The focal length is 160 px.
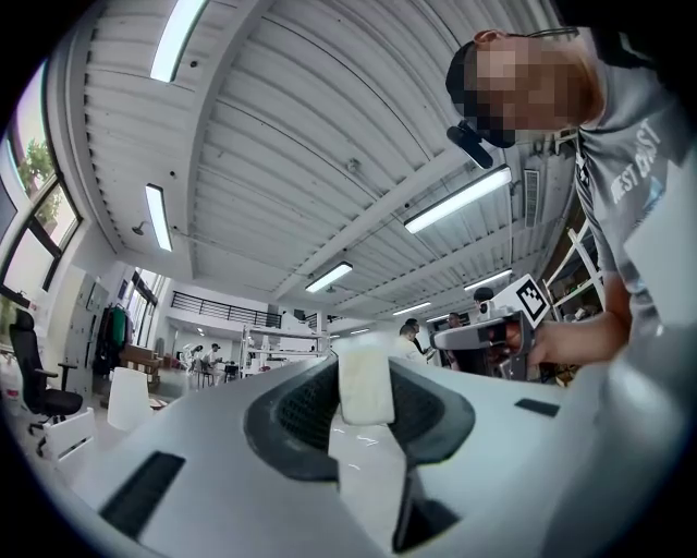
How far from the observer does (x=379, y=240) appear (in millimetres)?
2512

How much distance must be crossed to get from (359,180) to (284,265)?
2089 mm

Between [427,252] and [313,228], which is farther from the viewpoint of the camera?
[427,252]

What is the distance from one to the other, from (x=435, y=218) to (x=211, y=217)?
2.78 meters

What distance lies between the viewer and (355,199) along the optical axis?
5.971 ft

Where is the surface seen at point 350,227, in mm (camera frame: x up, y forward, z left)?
(686, 2133, 20)

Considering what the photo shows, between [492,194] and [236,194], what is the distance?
10.603ft

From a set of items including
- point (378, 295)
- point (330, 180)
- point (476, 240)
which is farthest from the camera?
point (378, 295)

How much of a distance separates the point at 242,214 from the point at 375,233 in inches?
72.65

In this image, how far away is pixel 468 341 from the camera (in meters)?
0.19

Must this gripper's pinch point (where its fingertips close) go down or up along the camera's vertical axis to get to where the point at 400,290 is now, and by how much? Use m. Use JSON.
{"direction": "down", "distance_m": 0.269}

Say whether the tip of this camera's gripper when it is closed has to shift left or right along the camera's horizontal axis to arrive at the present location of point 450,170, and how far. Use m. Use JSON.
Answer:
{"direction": "right", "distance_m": 0.962}

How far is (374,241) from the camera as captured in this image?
253.4 cm

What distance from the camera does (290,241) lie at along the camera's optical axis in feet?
7.81

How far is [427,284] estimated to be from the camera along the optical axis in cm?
423.6

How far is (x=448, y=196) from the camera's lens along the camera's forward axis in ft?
4.52

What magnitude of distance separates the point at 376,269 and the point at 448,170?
2.25 meters

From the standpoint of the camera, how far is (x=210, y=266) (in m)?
2.74

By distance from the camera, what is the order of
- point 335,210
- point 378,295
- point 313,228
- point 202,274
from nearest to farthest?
1. point 335,210
2. point 313,228
3. point 202,274
4. point 378,295

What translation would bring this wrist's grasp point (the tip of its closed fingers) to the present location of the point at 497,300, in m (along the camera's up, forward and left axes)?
(0.015, 0.124, -0.249)

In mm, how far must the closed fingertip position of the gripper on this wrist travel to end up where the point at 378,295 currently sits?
4329

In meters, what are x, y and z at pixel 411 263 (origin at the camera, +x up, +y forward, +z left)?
(0.312, 3.181, -1.188)

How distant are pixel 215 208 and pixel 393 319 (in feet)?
16.52

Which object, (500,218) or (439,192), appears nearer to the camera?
(439,192)

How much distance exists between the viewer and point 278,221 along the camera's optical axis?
6.592ft

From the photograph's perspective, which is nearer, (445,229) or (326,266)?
(445,229)

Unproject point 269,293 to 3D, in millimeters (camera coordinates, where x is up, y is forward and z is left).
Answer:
(-386, 3991, 2117)
